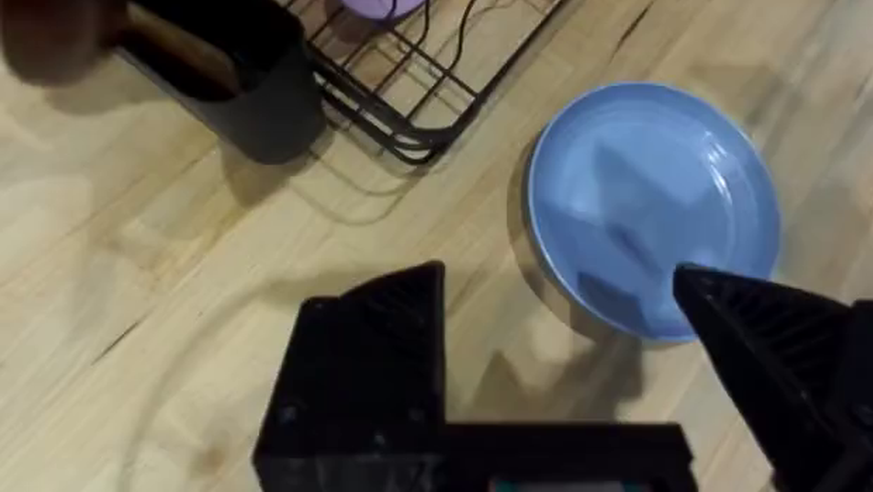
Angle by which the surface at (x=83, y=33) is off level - 72°
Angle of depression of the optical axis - 74°
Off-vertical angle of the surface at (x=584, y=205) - 87°
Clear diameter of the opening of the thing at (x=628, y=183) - 0.16 m
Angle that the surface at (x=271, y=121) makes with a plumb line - 5°
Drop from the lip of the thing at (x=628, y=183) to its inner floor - 0.02 m
